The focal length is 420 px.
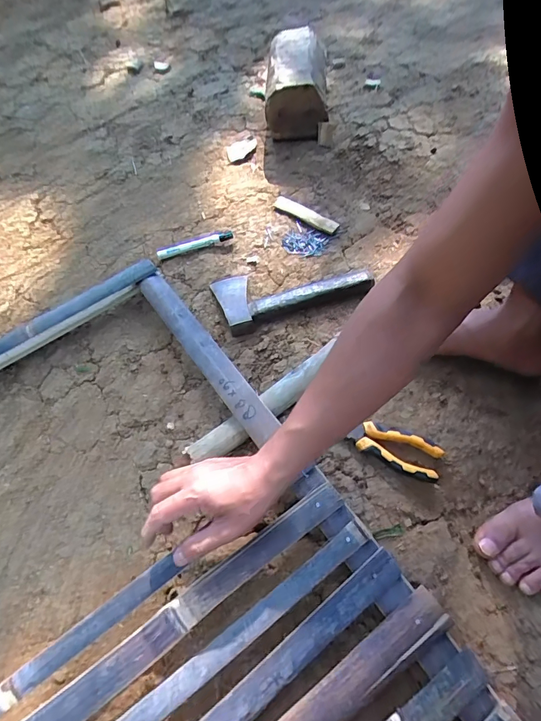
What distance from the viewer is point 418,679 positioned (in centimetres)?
42.4

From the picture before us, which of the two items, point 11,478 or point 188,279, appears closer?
point 11,478

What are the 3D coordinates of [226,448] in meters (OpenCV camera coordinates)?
(-0.059, 0.119, 0.568)

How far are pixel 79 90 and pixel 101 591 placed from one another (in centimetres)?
128.1

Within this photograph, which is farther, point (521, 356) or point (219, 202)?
point (219, 202)

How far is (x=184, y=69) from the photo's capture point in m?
1.15

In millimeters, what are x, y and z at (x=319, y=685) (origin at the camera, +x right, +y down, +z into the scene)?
(49, 323, 419)

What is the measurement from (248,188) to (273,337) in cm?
38.4

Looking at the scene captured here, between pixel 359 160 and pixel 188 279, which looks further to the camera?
pixel 359 160

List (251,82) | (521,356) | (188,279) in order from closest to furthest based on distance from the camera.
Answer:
1. (521,356)
2. (188,279)
3. (251,82)

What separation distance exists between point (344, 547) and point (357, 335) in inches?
9.67

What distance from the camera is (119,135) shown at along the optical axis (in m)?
1.01

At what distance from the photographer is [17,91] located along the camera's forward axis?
1230 mm

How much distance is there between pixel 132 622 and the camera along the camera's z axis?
493 millimetres

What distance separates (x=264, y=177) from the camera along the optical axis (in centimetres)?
89.8

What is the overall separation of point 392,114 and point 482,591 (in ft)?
3.26

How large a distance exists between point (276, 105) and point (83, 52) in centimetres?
88.9

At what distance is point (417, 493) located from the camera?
53.7 cm

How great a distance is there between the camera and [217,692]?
18.03 inches

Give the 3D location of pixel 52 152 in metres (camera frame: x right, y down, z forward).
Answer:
(-0.537, -0.511, 1.030)

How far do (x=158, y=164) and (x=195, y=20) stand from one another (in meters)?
0.71

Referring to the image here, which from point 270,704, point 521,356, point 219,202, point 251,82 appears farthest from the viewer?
point 251,82

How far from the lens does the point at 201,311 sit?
715mm
